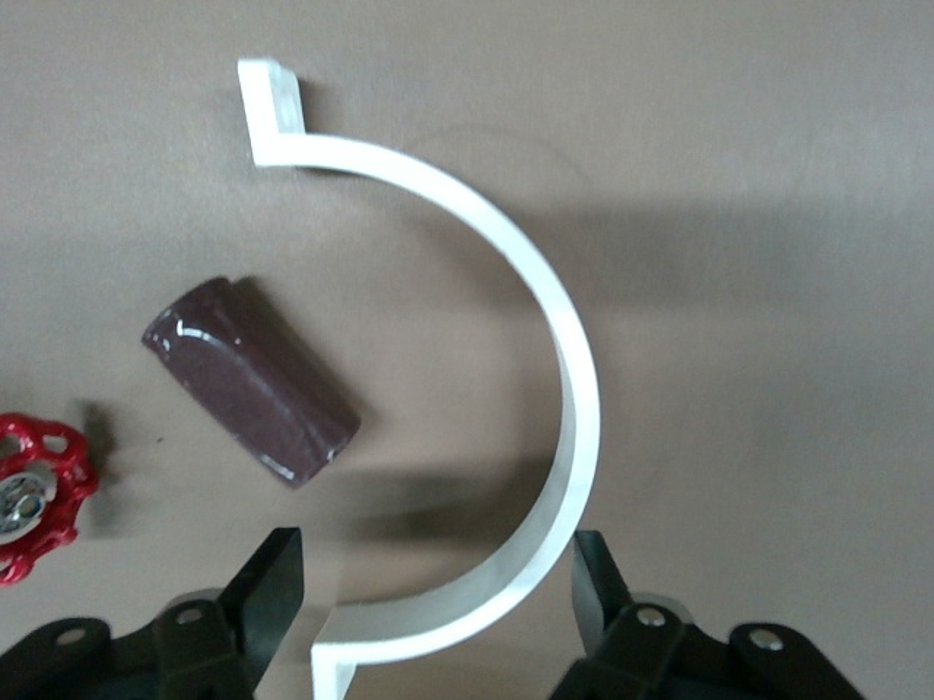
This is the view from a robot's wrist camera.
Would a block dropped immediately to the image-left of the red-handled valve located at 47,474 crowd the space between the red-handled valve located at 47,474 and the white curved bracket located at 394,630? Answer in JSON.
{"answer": "no"}
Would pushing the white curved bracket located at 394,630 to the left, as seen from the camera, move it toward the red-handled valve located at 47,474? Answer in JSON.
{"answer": "yes"}
